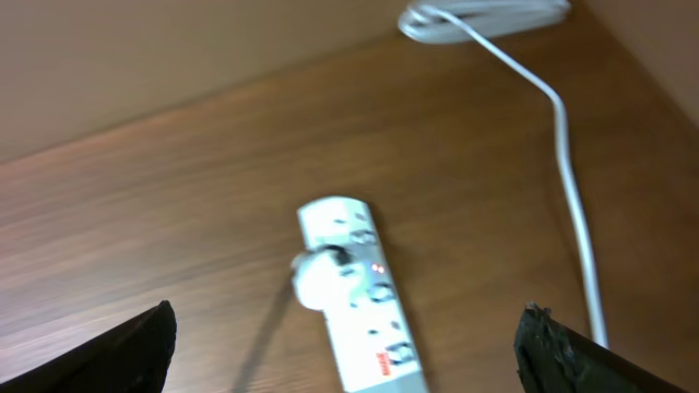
Q1. Is it more than 500 millimetres from the camera to pixel (x=668, y=221)?
A) No
B) Yes
A1. A)

Q2. For pixel (x=127, y=243) and pixel (x=184, y=108), whose distance to the camera is larger?
A) pixel (x=184, y=108)
B) pixel (x=127, y=243)
A2. A)

Q3. Please verify whether the lens is less than 300 millimetres from pixel (x=460, y=132).
A) Yes
B) No
A3. B)

Q4. How far does the camera sit from pixel (x=95, y=152)?
A) 452 millimetres
B) 233 millimetres
A4. A)

